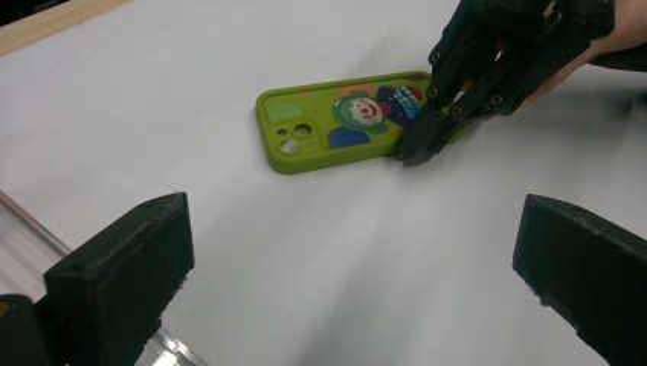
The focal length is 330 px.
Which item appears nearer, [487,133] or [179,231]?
[179,231]

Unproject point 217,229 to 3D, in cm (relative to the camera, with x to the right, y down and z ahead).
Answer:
(-6.3, 2.7, 19.6)

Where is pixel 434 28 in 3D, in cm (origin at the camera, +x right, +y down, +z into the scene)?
(12.0, -16.9, 35.8)

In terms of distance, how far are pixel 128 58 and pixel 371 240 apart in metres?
0.265

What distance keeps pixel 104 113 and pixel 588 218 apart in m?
0.291

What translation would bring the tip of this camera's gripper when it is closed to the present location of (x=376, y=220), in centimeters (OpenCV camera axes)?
(2.3, 1.6, 9.4)

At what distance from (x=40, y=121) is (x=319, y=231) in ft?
0.727

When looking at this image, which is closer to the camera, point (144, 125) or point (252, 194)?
point (252, 194)

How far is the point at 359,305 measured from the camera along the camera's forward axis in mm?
175

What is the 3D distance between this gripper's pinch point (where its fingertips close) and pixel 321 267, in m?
0.083

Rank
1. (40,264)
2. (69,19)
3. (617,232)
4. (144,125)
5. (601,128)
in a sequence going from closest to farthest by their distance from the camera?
(617,232), (40,264), (144,125), (601,128), (69,19)

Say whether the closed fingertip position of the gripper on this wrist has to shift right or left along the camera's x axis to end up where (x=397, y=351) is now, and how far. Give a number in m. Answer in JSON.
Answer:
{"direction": "right", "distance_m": 0.027}

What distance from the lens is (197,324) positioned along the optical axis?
16.4 centimetres

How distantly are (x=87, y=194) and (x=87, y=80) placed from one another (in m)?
0.123

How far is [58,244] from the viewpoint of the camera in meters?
0.184

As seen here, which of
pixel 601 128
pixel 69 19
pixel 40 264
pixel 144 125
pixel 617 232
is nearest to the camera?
pixel 617 232

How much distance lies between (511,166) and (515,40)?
0.101 meters

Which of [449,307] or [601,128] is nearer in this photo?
[449,307]

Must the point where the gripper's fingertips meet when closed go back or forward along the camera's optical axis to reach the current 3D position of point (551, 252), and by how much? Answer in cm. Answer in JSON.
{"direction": "back", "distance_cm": 3.7}

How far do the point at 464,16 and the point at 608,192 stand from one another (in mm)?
166

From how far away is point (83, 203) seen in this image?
201mm

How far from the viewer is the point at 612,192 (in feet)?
0.775

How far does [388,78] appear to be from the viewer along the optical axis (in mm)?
274

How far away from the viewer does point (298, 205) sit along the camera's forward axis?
0.210m

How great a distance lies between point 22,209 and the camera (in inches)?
7.71

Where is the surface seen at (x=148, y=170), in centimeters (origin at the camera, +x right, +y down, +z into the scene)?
(-11.6, -0.9, 21.9)

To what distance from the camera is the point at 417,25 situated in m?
0.360
